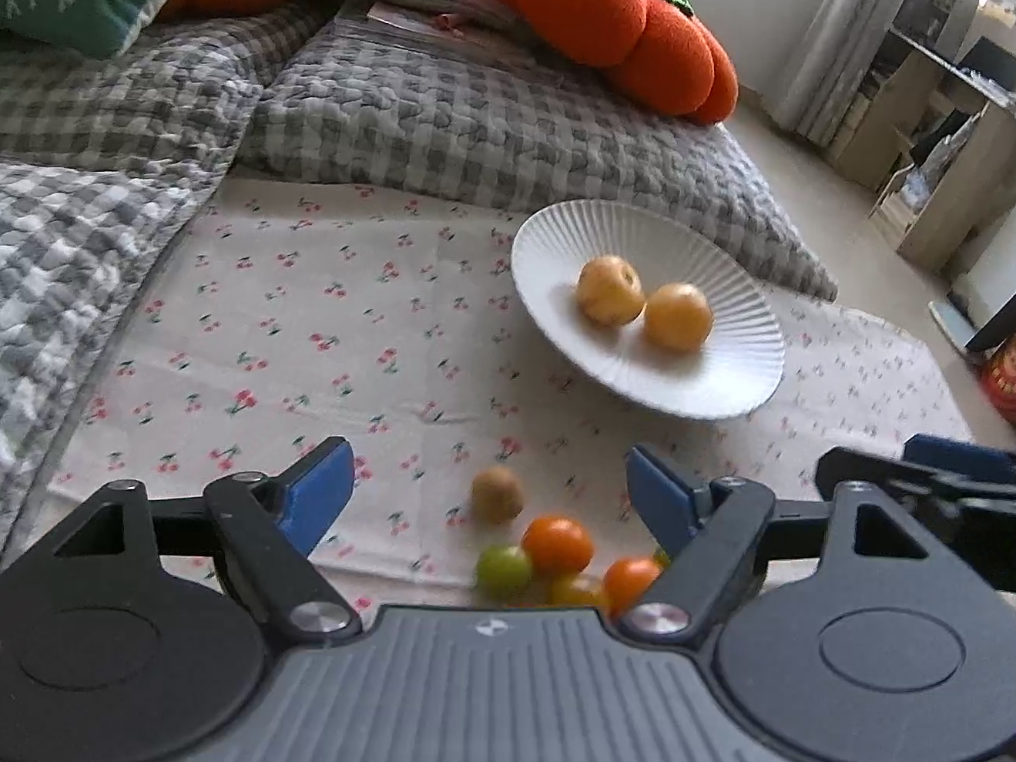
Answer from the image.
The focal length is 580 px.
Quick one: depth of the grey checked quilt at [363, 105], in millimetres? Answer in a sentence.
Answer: From where the picture was taken, the grey checked quilt at [363, 105] is about 436 millimetres away.
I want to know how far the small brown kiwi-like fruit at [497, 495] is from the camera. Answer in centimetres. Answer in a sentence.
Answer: The range from the camera to the small brown kiwi-like fruit at [497, 495] is 28.4 centimetres.
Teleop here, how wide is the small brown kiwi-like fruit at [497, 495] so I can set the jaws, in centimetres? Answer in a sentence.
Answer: To fit around the small brown kiwi-like fruit at [497, 495], the fingers should spread 2.7 centimetres.
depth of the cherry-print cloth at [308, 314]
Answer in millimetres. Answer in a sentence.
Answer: The distance between the lens and the cherry-print cloth at [308, 314] is 356 millimetres.
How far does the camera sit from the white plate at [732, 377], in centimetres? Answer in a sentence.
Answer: The white plate at [732, 377] sits 37.3 centimetres from the camera.
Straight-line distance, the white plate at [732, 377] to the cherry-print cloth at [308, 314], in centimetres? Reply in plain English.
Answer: Straight-line distance, the white plate at [732, 377] to the cherry-print cloth at [308, 314]: 28.8 centimetres.
